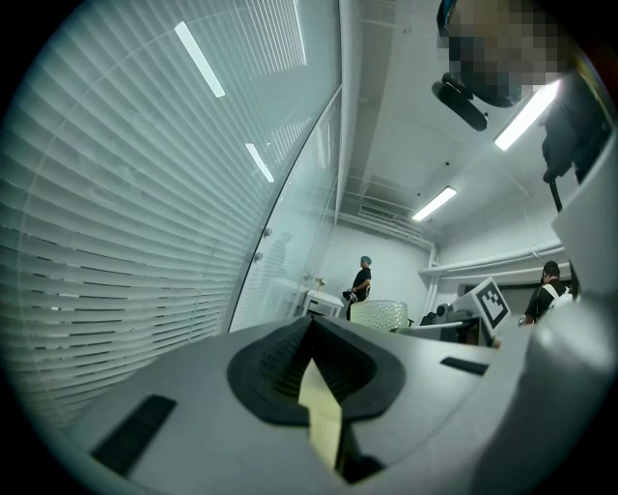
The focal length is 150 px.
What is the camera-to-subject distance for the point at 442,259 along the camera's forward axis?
2970mm

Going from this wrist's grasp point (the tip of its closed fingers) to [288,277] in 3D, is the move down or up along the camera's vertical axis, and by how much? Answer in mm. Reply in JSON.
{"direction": "down", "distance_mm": 180}

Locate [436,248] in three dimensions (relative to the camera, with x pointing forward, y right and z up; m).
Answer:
(3.201, 3.409, -0.072)

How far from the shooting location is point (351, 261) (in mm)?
3812

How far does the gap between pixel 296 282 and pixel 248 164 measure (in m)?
1.202

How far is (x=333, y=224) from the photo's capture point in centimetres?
344.4

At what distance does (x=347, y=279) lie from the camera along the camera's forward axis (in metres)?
3.735

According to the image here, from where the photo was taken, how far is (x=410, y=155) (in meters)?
1.834

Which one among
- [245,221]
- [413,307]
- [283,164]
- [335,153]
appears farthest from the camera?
[413,307]

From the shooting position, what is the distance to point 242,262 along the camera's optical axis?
0.470 metres

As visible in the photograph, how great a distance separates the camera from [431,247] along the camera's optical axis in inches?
126.27

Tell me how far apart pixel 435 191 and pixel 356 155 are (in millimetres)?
1744

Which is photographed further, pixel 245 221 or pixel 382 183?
pixel 382 183

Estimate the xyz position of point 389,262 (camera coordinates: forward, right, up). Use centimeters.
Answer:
(366.2, 215.4, -44.1)

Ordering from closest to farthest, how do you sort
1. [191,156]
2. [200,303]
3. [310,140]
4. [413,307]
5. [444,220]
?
[191,156] → [200,303] → [310,140] → [444,220] → [413,307]

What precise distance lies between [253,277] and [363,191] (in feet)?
11.368

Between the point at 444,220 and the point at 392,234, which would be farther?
the point at 392,234

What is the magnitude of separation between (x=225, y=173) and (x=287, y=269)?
752 mm

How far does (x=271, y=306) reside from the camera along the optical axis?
902 millimetres

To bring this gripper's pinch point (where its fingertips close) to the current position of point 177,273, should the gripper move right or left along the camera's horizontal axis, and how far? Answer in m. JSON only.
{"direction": "left", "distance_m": 0.284}

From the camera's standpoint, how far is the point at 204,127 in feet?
0.605

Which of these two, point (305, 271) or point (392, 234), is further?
point (392, 234)

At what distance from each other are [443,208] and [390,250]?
5.717 ft

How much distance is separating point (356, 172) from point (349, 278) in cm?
259.8

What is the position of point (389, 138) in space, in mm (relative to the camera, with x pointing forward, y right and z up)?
(1745, 1197, 1626)

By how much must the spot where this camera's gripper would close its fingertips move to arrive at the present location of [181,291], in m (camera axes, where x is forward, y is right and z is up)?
(0.144, -0.296, -0.047)

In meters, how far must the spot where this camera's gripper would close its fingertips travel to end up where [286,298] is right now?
1.183
